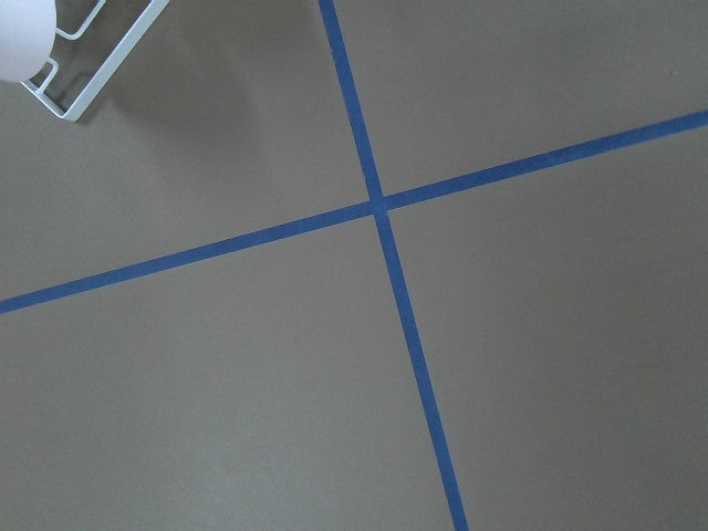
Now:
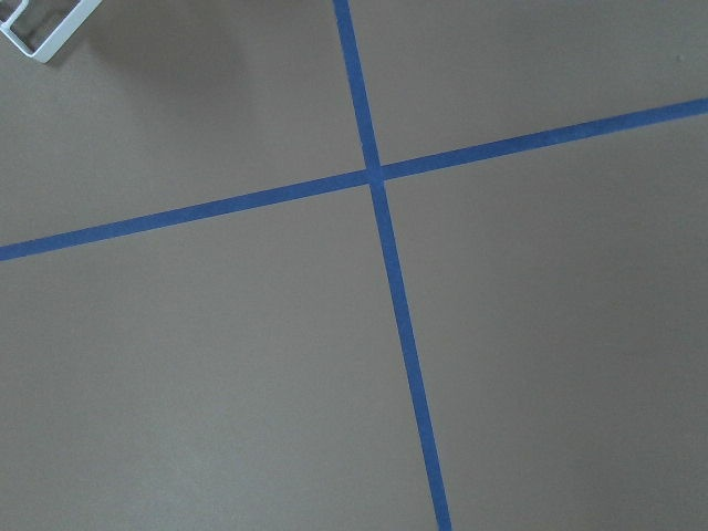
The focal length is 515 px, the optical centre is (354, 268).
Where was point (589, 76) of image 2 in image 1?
[582, 98]
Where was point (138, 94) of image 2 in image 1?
[159, 144]
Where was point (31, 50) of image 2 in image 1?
[63, 111]
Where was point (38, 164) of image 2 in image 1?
[73, 212]
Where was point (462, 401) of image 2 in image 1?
[476, 418]
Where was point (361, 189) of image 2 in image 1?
[366, 220]
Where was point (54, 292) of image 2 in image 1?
[93, 328]
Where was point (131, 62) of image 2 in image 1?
[150, 115]
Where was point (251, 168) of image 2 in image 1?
[263, 206]
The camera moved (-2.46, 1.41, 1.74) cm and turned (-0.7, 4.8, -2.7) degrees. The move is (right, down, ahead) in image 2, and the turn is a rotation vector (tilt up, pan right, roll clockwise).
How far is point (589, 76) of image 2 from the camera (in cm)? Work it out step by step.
In image 1: (582, 98)
Lens distortion: small
With the camera's turn undone = (582, 98) rotated by (0.7, -4.8, 2.7) degrees = (540, 106)
Parallax in x = 540 − 589 = -49 px
Pixels from centre = 540 − 354 = 186 px
Depth = (focal length × move right − pixels from centre × move ahead) / parallax = (515 × (-2.46) − 186 × 1.74) / (-49) = (-1266.9 − 323.64) / (-49) = -1590.54 / (-49) = 32.5 cm
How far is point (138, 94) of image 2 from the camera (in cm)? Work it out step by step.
In image 1: (159, 144)
Lens distortion: small
With the camera's turn undone = (159, 144) rotated by (0.7, -4.8, 2.7) degrees = (114, 122)
Parallax in y = 122 − 94 = 28 px
Pixels from centre = 122 − 268 = -146 px
Depth = (focal length × move down − pixels from centre × move ahead) / parallax = (515 × 1.41 − (-146) × 1.74) / 28 = (726.15 − (-254.04)) / 28 = 980.19 / 28 = 35.0 cm
